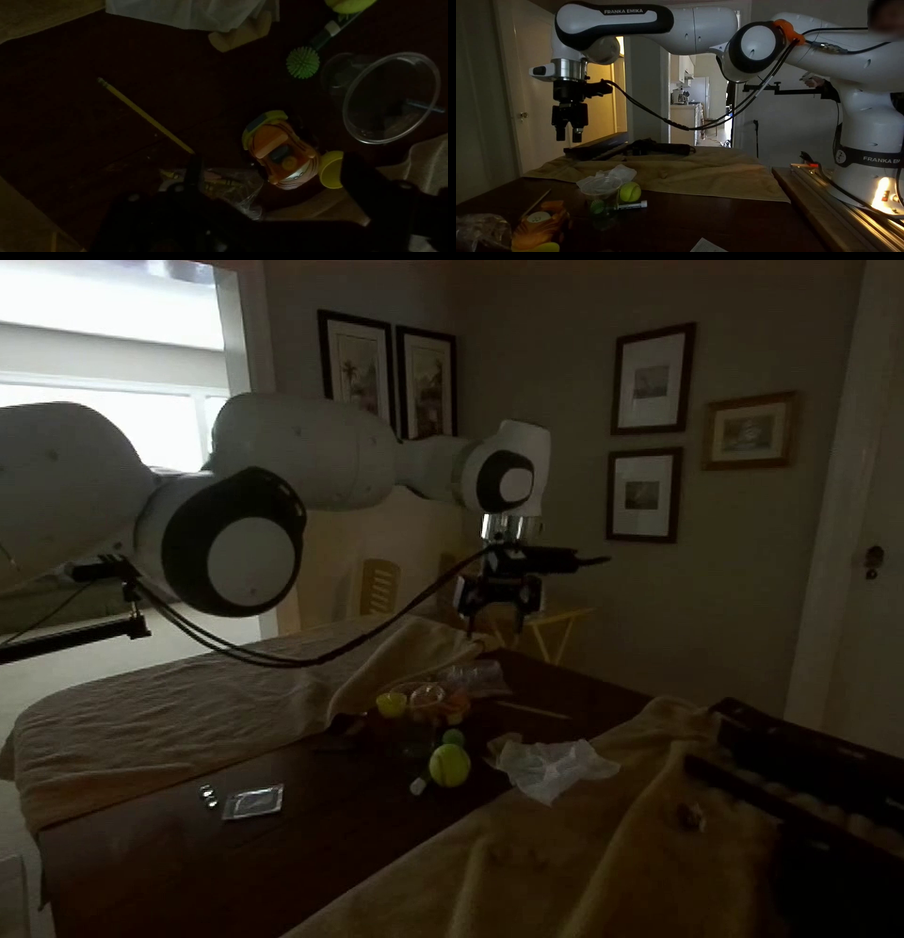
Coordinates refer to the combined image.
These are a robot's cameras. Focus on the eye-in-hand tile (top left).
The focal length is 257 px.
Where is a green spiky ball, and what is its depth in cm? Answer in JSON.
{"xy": [303, 62], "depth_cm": 31.1}
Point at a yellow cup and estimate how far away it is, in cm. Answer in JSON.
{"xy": [330, 169], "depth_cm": 38.3}
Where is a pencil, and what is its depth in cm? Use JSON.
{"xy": [146, 117], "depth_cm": 34.9}
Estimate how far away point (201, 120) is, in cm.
35.9
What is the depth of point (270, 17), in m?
0.293
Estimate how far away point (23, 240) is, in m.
1.395
